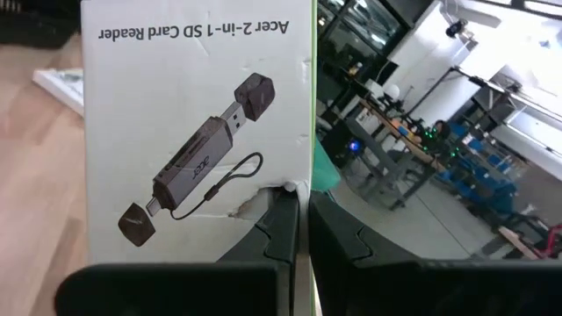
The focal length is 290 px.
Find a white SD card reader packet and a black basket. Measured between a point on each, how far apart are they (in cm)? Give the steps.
White SD card reader packet: at (191, 145), depth ≈ 10.2 cm
Black basket: at (39, 22), depth ≈ 38.7 cm
Difference across the image ≈ 34.5 cm
Depth difference = 38.7 − 10.2 = 28.5 cm
Straight-line distance = √(difference across the image² + depth difference²) = √(34.5² + 28.5²) = 44.7 cm
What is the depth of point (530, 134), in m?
4.120
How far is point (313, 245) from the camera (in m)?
0.096
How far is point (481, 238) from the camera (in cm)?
423.9
